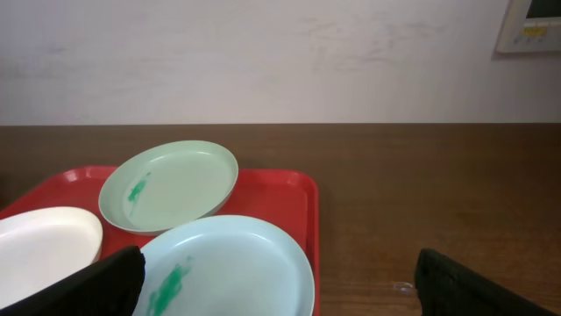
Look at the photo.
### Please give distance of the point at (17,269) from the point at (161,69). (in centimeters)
I get 41.6 cm.

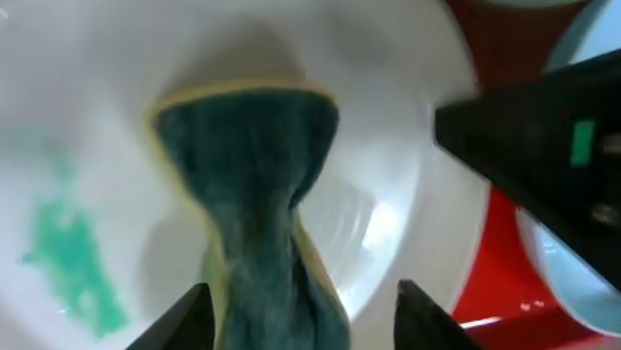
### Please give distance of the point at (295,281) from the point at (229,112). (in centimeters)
I get 5.5 cm.

